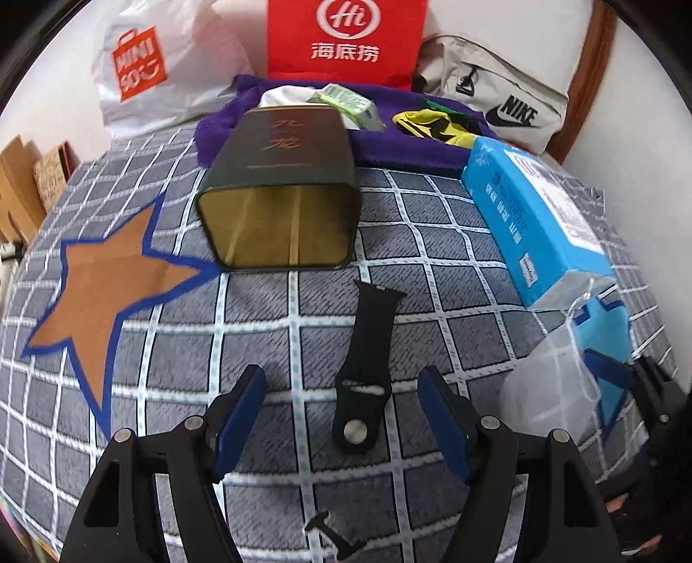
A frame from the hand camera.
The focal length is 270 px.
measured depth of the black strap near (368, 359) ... 0.132 meters
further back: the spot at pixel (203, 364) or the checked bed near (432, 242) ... the checked bed near (432, 242)
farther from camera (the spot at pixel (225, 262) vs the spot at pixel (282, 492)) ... the spot at pixel (225, 262)
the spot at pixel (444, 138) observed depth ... 0.230 meters
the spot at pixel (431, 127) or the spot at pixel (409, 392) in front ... the spot at pixel (409, 392)
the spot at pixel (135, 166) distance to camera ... 0.208 meters
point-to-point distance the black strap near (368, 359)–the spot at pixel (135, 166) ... 0.321 meters
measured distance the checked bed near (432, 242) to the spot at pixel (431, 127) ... 0.178 meters
